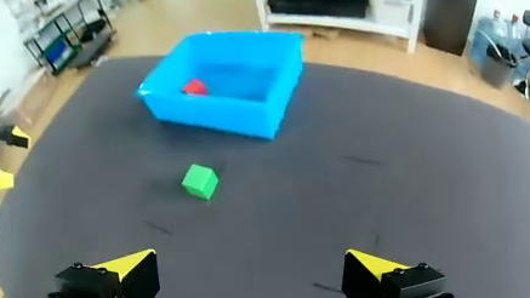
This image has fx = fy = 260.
Operator: Hey, how wide's the green cube at pixel (201,181)?
[a] 0.041m [b] 0.028m
Robot: [a] 0.041m
Operator: Which is farther away in this picture, the blue plastic box or the green cube at pixel (201,181)?
[a] the blue plastic box [b] the green cube
Robot: [a] the blue plastic box
Operator: Measure how far the green cube at pixel (201,181) and the blue plastic box at pixel (250,70) are from each other.
[a] 0.238m [b] 0.380m [c] 0.149m
Robot: [a] 0.238m
